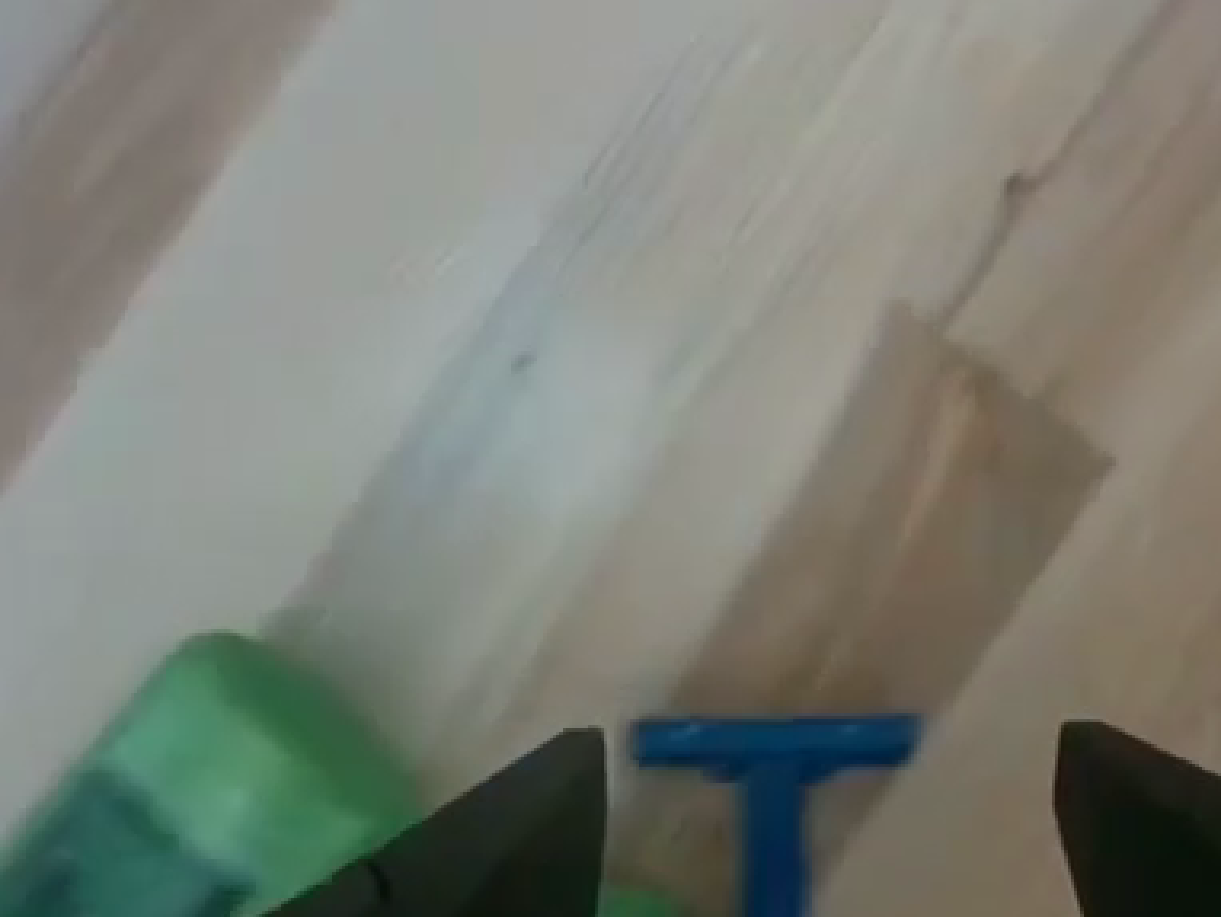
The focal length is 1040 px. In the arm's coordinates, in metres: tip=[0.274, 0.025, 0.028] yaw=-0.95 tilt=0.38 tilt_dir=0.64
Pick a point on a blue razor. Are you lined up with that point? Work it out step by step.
Blue razor: pixel (768, 870)
Going straight down, the gripper lands at: (823, 719)
Gap right in the image: about -0.008 m
Gap up in the image: about -0.021 m
Image right, in the arm's axes = (cos(yaw), sin(yaw)) = (cos(-0.95), sin(-0.95)) = (0.582, -0.813)
Image up, in the arm's axes = (-sin(yaw), cos(yaw)) = (0.813, 0.582)
Move = gap right * image right + gap up * image up = -0.008 * (0.582, -0.813) + (-0.021) * (0.813, 0.582) = (-0.022, -0.006) m
New position = tip + move = (0.274, 0.025) + (-0.022, -0.006) = (0.252, 0.019) m
Distance to move = sqrt((-0.022)^2 + (-0.006)^2) = 0.023 m
Lined up (within 0.02 m)? 0.023 >= 0.02, so no
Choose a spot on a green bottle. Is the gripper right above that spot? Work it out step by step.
Green bottle: pixel (139, 838)
Going straight down, the gripper lands at: (823, 719)
Gap right in the image: about -0.085 m
Gap up in the image: about -0.013 m
Image right, in the arm's axes = (cos(yaw), sin(yaw)) = (cos(-0.95), sin(-0.95)) = (0.582, -0.813)
Image up, in the arm's axes = (-sin(yaw), cos(yaw)) = (0.813, 0.582)
Move = gap right * image right + gap up * image up = -0.085 * (0.582, -0.813) + (-0.013) * (0.813, 0.582) = (-0.060, 0.062) m
New position = tip + move = (0.274, 0.025) + (-0.060, 0.062) = (0.214, 0.087) m
Distance to move = sqrt((-0.060)^2 + 0.062^2) = 0.086 m
Lined up (within 0.02 m)? 0.086 >= 0.02, so no
